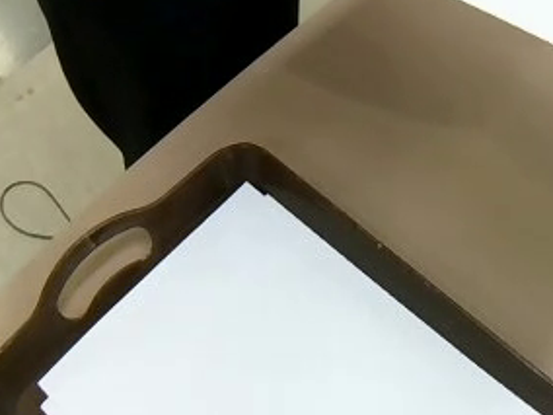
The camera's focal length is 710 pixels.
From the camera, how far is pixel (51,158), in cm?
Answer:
165.1 cm
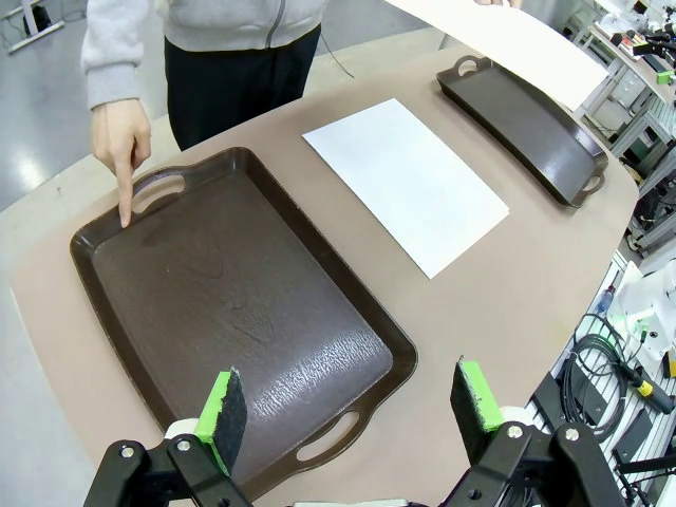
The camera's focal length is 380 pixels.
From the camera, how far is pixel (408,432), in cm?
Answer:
41.1 cm
